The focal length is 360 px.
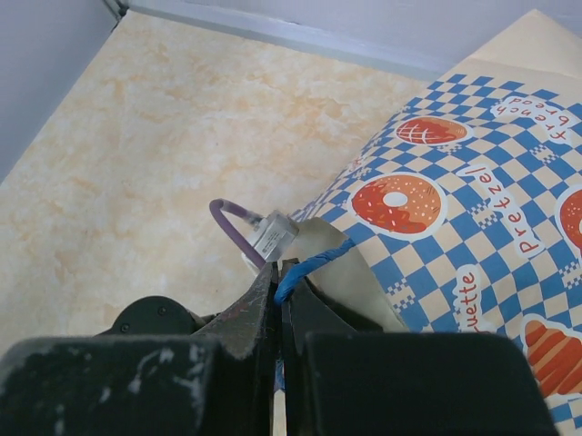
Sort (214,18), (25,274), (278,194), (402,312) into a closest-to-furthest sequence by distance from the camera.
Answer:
(402,312) < (278,194) < (25,274) < (214,18)

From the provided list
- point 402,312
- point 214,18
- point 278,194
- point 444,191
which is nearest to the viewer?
point 402,312

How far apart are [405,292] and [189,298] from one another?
1.094 ft

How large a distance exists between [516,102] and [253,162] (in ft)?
1.060

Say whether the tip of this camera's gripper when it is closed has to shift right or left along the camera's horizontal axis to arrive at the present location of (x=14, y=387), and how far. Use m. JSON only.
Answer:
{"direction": "left", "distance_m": 0.021}

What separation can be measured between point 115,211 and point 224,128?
0.198m

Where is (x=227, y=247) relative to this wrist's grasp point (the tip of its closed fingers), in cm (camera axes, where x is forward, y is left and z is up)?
(30.4, 7.6, -1.3)

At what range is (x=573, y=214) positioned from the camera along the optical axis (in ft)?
0.602

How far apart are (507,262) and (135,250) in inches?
17.44

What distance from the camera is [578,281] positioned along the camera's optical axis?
176 millimetres

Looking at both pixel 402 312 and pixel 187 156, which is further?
pixel 187 156

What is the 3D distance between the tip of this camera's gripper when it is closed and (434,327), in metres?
0.075

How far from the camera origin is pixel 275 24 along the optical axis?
22.18 inches

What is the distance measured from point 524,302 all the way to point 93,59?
745 mm

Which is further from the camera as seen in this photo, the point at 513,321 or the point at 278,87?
the point at 278,87

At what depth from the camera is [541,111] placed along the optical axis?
223mm

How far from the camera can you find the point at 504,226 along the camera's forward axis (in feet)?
0.586

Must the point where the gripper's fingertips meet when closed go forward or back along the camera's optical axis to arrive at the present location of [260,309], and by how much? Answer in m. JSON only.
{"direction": "back", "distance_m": 0.057}

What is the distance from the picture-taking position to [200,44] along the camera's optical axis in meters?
0.590

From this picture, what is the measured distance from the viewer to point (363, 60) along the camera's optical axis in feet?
1.669

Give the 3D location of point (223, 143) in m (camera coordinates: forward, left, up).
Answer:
(0.510, 0.097, 0.110)

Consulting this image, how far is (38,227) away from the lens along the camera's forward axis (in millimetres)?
531

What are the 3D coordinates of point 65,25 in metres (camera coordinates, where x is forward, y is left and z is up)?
(0.635, 0.406, 0.353)

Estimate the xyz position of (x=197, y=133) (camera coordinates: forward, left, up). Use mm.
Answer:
(526, 138, 130)

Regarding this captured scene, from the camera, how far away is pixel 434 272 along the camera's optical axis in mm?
168

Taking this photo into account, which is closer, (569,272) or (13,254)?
(569,272)

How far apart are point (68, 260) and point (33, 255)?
65 millimetres
